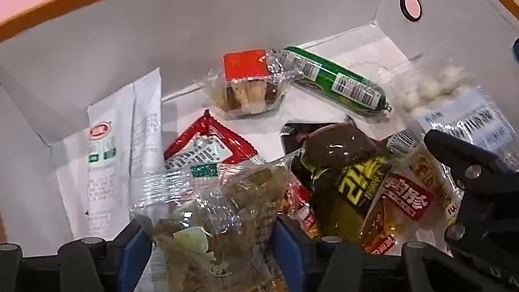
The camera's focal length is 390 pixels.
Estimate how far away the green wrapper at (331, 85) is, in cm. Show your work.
True size ≈ 2.3 cm
Edges: (327, 96), (341, 66)
Size in pixels = sqrt((341 - 327)^2 + (96 - 66)^2) = 33 px
Depth = focal length * true size / size in pixels = 390 * 2.3 / 33 = 27.2 cm
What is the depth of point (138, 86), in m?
0.23
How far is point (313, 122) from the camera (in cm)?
25.0
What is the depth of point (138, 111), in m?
0.22
